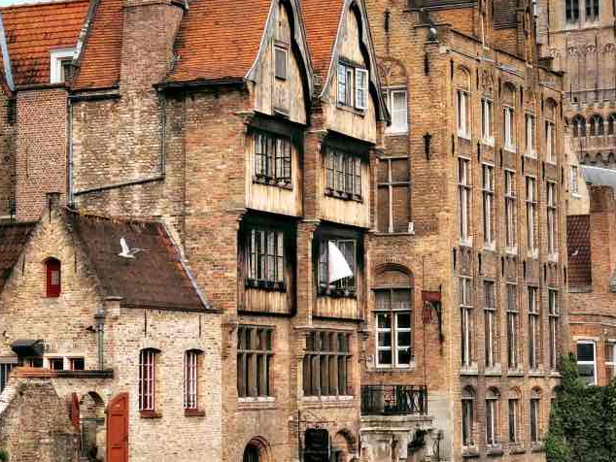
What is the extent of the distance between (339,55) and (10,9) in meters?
9.02

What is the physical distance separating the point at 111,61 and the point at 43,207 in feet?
13.1

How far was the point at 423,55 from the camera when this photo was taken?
56351 mm

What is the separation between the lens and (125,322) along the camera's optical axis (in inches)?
1563

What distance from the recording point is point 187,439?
4174 centimetres

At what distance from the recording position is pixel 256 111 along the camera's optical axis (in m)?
44.3

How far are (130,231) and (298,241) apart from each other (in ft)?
19.6

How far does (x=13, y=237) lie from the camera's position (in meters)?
43.4

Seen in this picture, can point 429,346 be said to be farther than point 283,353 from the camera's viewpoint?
Yes

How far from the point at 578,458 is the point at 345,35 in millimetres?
20877

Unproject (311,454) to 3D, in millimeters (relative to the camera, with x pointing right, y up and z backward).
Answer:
(74, -5642, -47657)

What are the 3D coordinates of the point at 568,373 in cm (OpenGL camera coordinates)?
(888, -484, -6499)

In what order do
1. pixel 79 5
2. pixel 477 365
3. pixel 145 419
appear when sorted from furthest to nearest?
pixel 477 365 → pixel 79 5 → pixel 145 419

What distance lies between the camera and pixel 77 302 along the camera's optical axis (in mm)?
39674

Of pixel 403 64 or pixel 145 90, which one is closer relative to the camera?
pixel 145 90

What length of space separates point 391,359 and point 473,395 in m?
3.29

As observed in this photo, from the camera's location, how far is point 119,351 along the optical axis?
3935cm

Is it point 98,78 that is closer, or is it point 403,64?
point 98,78

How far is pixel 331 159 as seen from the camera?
49.0 m

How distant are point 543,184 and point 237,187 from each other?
2351 centimetres

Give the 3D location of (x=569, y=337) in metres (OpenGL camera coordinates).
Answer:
(9.11, -3.69, -66.29)

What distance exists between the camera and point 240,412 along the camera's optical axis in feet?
146

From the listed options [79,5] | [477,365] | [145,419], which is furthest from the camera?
[477,365]
